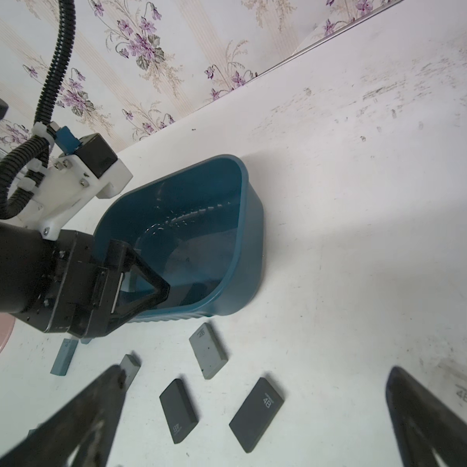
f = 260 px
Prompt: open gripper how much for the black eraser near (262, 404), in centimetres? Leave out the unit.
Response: 2.6

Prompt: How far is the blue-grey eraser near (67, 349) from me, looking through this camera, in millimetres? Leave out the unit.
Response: 376

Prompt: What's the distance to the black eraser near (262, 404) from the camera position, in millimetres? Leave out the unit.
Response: 216

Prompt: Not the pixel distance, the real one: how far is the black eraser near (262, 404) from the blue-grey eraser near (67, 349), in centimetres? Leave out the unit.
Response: 31.8

